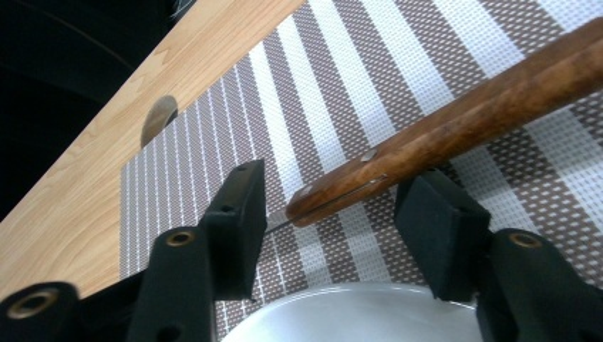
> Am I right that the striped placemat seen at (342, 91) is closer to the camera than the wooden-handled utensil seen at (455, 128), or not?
No
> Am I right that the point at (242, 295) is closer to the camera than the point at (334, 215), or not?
Yes
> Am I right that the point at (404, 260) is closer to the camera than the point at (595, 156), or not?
No
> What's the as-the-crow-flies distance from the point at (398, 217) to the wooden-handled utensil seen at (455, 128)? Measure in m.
0.032 meters
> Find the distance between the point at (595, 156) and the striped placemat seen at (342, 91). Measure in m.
0.087 meters
